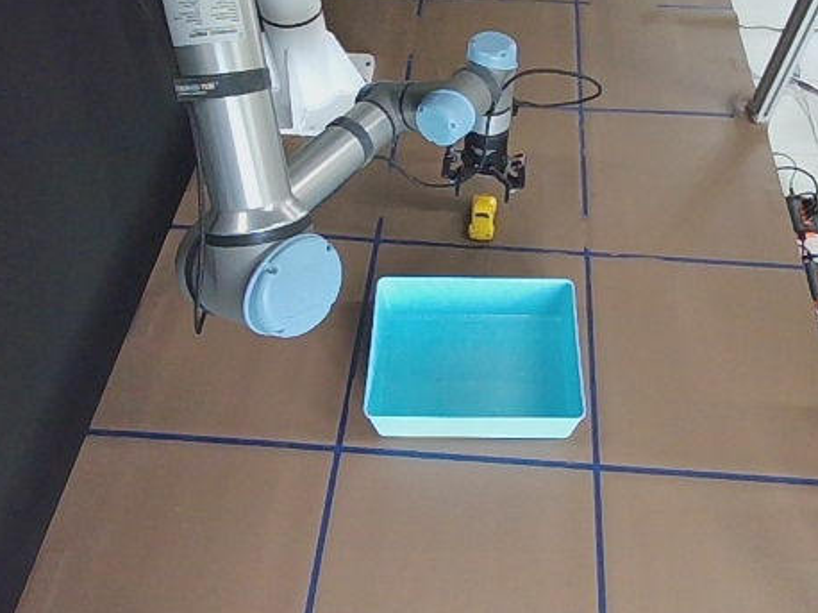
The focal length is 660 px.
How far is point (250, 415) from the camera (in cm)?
105.5
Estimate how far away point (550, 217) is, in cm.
128.7
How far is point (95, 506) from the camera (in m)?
0.977
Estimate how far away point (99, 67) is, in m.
1.127
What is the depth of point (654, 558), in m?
0.934
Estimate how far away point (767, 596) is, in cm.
90.7
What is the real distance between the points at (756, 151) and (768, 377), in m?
0.535
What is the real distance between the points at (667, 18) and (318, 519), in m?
1.401
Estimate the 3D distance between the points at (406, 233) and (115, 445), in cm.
59.9
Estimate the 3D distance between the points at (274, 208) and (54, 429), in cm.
73.0
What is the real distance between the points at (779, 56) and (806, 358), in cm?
61.5
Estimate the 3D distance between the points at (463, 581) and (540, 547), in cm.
11.8
